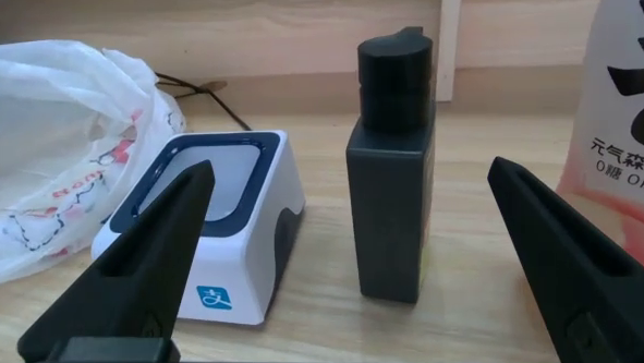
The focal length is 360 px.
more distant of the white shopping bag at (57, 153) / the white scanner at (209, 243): The white shopping bag.
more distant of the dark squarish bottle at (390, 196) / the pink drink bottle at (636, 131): The dark squarish bottle.
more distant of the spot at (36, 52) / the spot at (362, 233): The spot at (36, 52).
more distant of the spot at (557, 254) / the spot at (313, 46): The spot at (313, 46).
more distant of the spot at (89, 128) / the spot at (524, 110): The spot at (89, 128).
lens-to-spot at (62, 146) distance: 43 cm.
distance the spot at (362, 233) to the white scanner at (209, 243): 8 cm.
